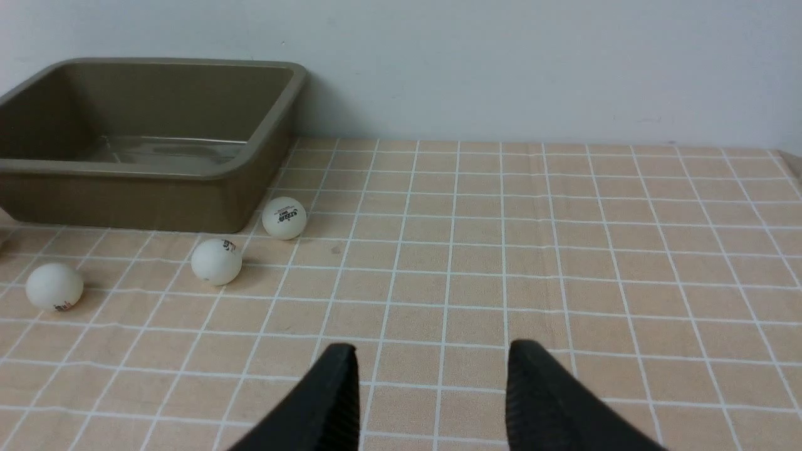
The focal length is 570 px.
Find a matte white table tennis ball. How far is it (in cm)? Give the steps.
Pixel: (282, 215)
Endpoints: (262, 218), (306, 218)
Size in pixels = 306 - 262 = 44 px
True size: about 3.9 cm
Depth = focal length * true size / size in pixels = 570 * 3.9 / 44 = 50.5 cm
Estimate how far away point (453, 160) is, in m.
0.634
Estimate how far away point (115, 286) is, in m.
0.496
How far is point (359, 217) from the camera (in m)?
0.560
